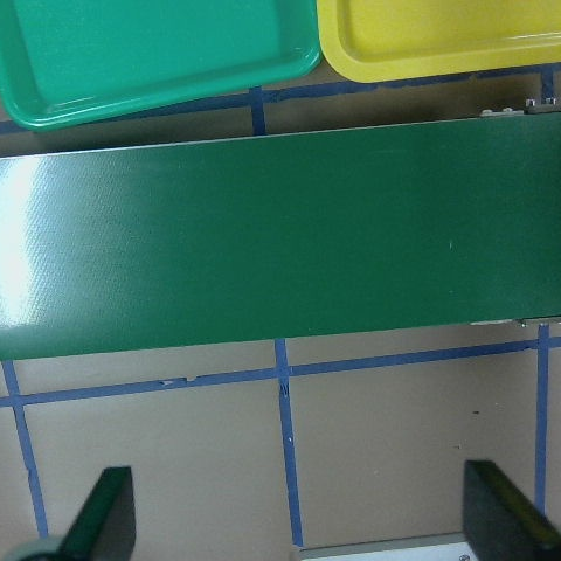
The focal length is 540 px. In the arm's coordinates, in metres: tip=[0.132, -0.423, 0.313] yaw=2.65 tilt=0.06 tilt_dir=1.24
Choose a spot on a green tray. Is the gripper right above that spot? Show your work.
Green tray: pixel (71, 61)
Spot straight below the gripper: (268, 303)
Error right in the image: about -0.149 m
Error up in the image: about 0.188 m
Image right, in the arm's axes = (cos(yaw), sin(yaw)) = (cos(2.65), sin(2.65)) = (-0.882, 0.472)
Image up, in the arm's axes = (-sin(yaw), cos(yaw)) = (-0.472, -0.882)
Move = error right * image right + error up * image up = -0.149 * (-0.882, 0.472) + 0.188 * (-0.472, -0.882) = (0.043, -0.236) m
Goal = tip + move = (0.132, -0.423) + (0.043, -0.236) = (0.175, -0.659) m
Distance to move = sqrt(0.043^2 + (-0.236)^2) = 0.240 m
Lined up (within 0.02 m)? 0.240 >= 0.02, so no
